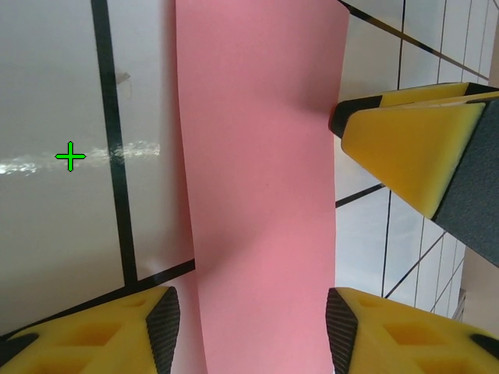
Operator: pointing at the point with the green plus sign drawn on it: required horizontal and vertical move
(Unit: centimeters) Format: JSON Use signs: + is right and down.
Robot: {"right_cm": -4.3, "down_cm": -4.7}
